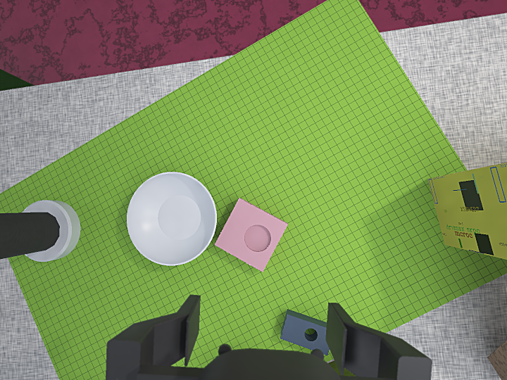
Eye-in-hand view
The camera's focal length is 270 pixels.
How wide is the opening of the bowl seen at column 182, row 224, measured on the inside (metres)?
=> 0.12
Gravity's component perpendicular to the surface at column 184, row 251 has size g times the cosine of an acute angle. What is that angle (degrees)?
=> 40
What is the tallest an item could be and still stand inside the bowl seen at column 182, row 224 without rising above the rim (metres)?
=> 0.03
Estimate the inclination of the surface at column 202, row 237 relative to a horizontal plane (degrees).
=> 38
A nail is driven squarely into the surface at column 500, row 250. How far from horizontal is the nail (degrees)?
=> 0
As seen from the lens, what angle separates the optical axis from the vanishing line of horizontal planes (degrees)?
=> 83
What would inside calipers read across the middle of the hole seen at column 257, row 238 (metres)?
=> 0.04
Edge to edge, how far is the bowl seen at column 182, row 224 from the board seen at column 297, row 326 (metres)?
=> 0.14
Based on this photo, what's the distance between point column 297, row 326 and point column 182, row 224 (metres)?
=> 0.21
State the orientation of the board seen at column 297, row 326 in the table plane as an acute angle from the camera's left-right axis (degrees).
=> 17
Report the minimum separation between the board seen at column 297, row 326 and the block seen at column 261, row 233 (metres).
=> 0.06
